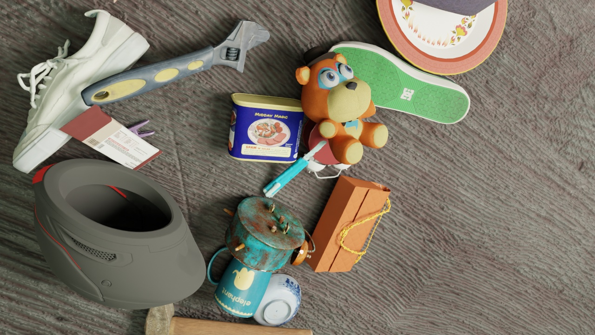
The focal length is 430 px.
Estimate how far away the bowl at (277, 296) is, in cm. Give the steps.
Edge pixels: (291, 276), (268, 326)
True size ≈ 10.3 cm
Size in pixels = √((291 - 268)² + (326 - 276)²) = 55 px
Depth = focal length × true size / size in pixels = 430 × 10.3 / 55 = 80.5 cm
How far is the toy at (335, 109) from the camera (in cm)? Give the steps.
Edge pixels: (314, 58), (357, 163)
True size ≈ 16.5 cm
Size in pixels = √((357 - 314)² + (163 - 58)²) = 113 px
Depth = focal length × true size / size in pixels = 430 × 16.5 / 113 = 62.8 cm
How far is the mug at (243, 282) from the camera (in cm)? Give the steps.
Edge pixels: (207, 267), (262, 297)
True size ≈ 11.1 cm
Size in pixels = √((262 - 207)² + (297 - 267)²) = 63 px
Depth = focal length × true size / size in pixels = 430 × 11.1 / 63 = 75.8 cm
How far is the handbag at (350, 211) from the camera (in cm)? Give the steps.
Edge pixels: (366, 180), (323, 272)
True size ≈ 18.2 cm
Size in pixels = √((366 - 323)² + (272 - 180)²) = 102 px
Depth = focal length × true size / size in pixels = 430 × 18.2 / 102 = 76.7 cm
